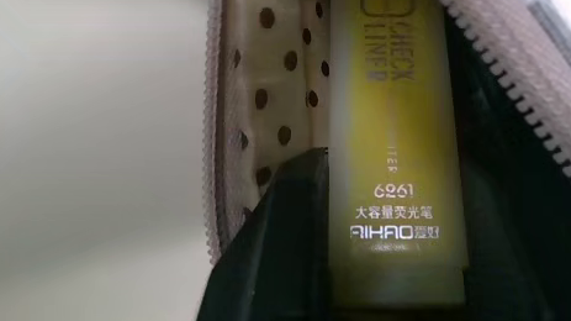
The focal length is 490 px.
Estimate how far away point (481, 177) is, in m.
0.076
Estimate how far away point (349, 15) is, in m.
0.094
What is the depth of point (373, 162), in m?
0.084
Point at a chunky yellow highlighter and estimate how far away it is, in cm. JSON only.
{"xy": [398, 253], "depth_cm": 7.8}
